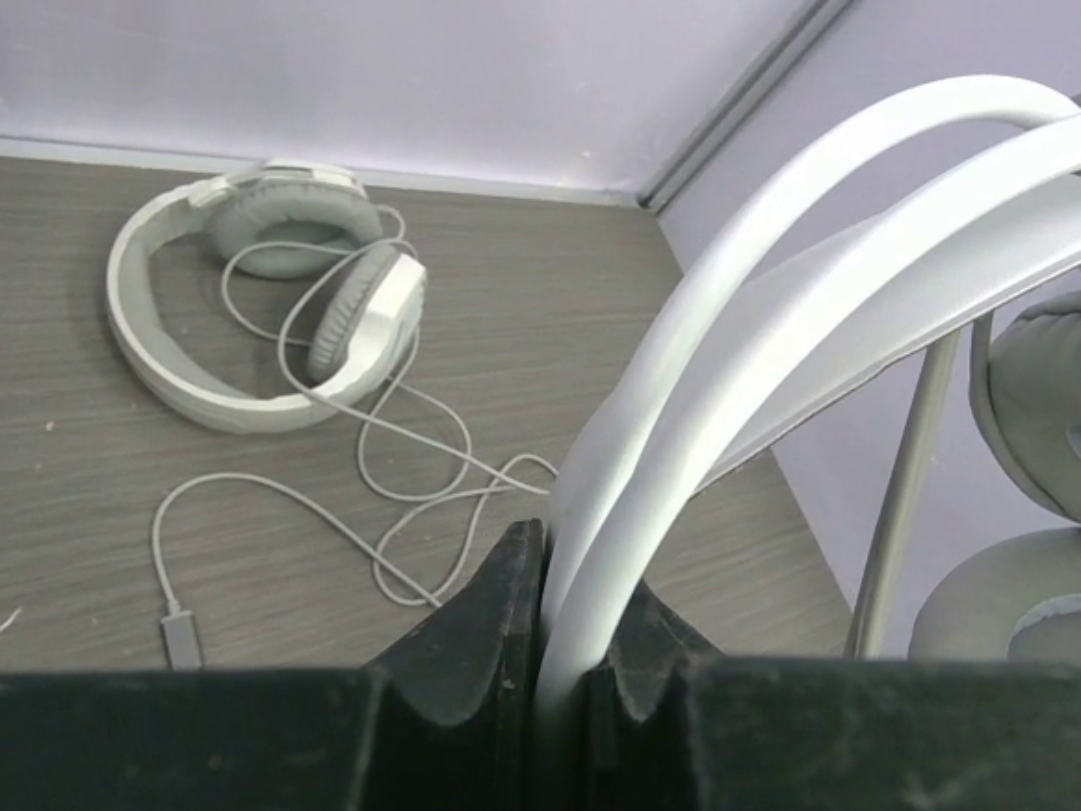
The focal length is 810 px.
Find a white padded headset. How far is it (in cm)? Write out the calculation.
Pixel: (285, 203)
Opposite edges: (146, 383), (378, 209)
Size in the image = √((378 - 146)² + (383 - 209)²) = 290 px
Physical size ≈ 19.9 cm
Distance from the camera = focal length × physical size / size in the image = 810 × 19.9 / 290 = 55.6 cm
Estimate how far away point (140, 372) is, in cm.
50.2
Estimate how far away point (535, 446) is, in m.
0.678
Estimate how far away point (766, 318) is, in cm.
9.3
